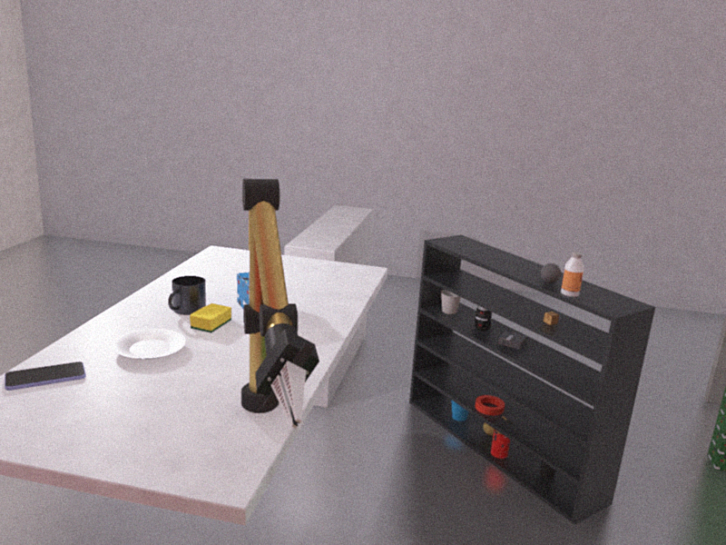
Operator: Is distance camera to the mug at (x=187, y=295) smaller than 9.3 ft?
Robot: Yes.
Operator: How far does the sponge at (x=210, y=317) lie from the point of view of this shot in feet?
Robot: Approx. 4.9 ft.
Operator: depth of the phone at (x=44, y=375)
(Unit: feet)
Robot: Approx. 4.1 ft.
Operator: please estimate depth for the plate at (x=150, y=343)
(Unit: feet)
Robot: Approx. 4.7 ft.
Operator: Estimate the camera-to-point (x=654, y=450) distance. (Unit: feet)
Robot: Approx. 8.5 ft.
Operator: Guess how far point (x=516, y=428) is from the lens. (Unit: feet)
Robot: Approx. 7.8 ft.
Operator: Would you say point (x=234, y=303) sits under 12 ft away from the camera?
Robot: Yes.
